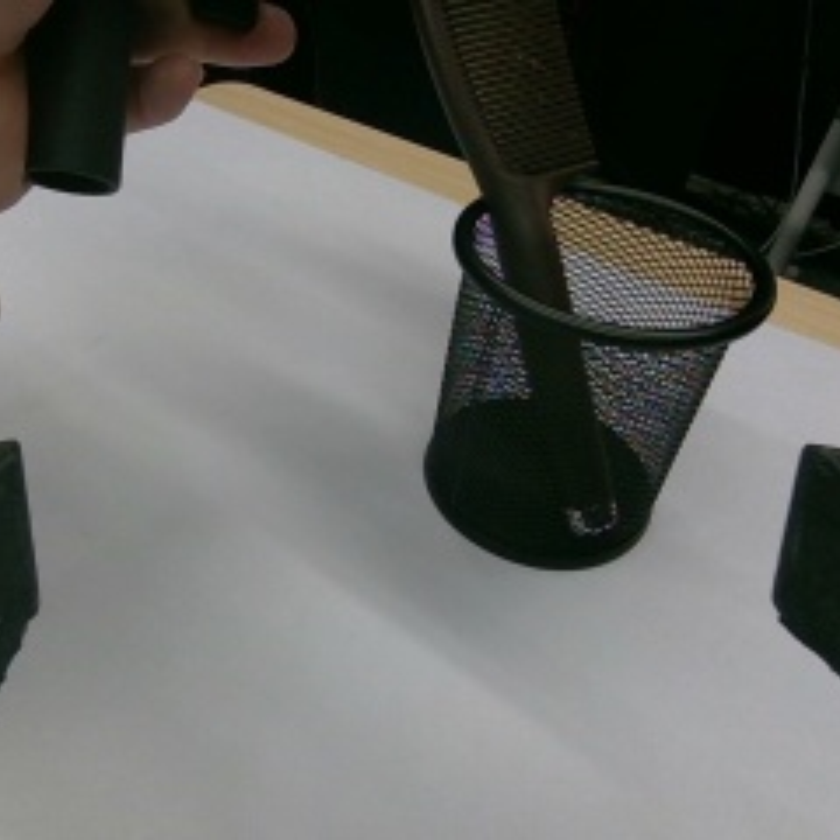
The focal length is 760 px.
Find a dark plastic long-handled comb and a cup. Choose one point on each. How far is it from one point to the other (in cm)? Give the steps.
Dark plastic long-handled comb: at (491, 40), depth ~ 21.9 cm
Cup: at (666, 278), depth ~ 24.0 cm
Difference across the image ~ 8.8 cm
Depth difference = 24.0 - 21.9 = 2.1 cm
Distance = sqrt(difference across the image**2 + depth difference**2) = sqrt(8.8**2 + 2.1**2) = 9.0 cm
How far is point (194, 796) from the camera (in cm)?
19.2
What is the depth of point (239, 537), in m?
0.26
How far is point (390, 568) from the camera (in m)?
0.25
